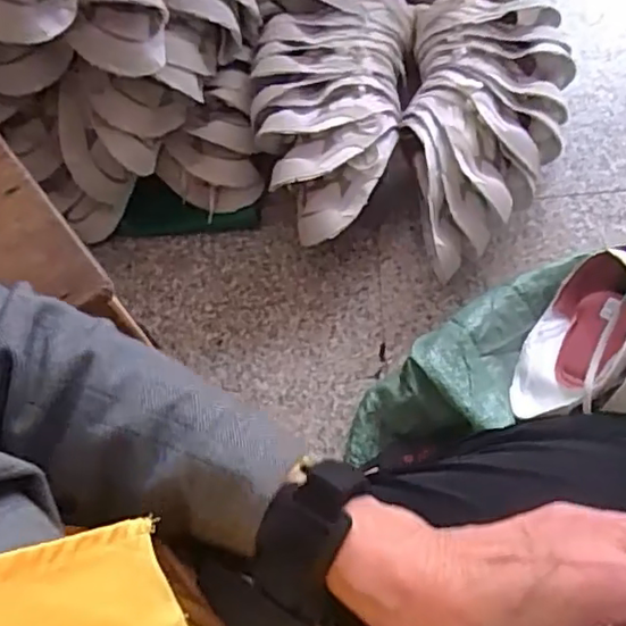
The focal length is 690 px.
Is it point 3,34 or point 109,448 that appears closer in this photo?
point 109,448

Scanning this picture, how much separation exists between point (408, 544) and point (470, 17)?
27.81 inches

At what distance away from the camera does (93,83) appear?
2.393ft

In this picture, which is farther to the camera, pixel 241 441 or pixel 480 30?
pixel 480 30

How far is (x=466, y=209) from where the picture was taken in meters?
0.774

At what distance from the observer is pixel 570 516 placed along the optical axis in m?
0.282

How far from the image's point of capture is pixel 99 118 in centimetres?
74.7

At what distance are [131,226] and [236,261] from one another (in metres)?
0.137

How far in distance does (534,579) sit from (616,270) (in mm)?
511

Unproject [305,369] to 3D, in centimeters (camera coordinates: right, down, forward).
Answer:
(-0.7, 6.3, 79.8)

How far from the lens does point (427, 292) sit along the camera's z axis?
0.814 meters

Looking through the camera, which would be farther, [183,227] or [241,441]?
[183,227]

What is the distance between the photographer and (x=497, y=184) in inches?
29.35

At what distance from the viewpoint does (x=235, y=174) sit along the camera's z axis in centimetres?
84.1

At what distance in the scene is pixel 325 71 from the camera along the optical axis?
30.88 inches

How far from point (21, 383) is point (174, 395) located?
63 millimetres

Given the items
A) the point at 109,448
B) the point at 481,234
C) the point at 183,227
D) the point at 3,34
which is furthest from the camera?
the point at 183,227

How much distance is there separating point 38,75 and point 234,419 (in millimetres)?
570

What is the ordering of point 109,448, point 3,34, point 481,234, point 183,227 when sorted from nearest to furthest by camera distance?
point 109,448 → point 3,34 → point 481,234 → point 183,227

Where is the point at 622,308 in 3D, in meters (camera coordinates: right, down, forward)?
(0.311, -0.006, 0.663)

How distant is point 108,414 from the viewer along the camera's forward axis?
0.978ft

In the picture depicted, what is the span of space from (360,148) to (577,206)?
28.7cm

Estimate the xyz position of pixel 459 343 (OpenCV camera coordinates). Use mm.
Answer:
(155, 31, 709)
